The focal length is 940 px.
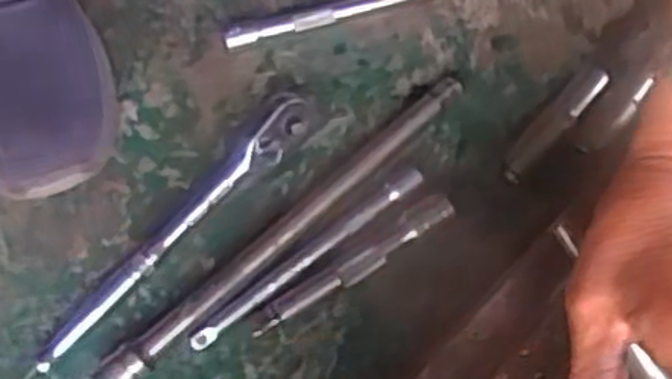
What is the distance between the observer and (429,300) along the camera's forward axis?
512 mm

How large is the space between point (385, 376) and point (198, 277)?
116mm

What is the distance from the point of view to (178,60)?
0.555m

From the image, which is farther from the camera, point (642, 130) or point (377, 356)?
point (377, 356)

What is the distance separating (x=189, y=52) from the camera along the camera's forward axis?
1.825ft

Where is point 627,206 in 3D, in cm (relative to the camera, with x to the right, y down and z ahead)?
(10.7, 0.6, 33.8)

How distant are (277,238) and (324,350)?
0.216 feet

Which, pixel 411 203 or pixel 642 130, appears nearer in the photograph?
pixel 642 130

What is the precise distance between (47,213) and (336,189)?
6.30 inches

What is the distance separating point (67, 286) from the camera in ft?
1.696

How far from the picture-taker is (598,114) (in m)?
0.516

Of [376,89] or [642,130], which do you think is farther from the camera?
[376,89]

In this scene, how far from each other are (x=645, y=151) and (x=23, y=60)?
0.321 metres

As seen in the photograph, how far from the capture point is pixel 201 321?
49.5 centimetres

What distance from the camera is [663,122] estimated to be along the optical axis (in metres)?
0.332

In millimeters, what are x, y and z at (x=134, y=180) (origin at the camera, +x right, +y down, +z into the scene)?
(-112, -5, 531)

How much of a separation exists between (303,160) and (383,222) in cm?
6.3

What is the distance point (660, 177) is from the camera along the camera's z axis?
1.084ft

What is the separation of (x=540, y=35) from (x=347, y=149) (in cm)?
13.3

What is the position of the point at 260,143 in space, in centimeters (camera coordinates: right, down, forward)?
(-4.1, -2.5, 51.1)

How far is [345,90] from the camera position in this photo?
0.541 metres
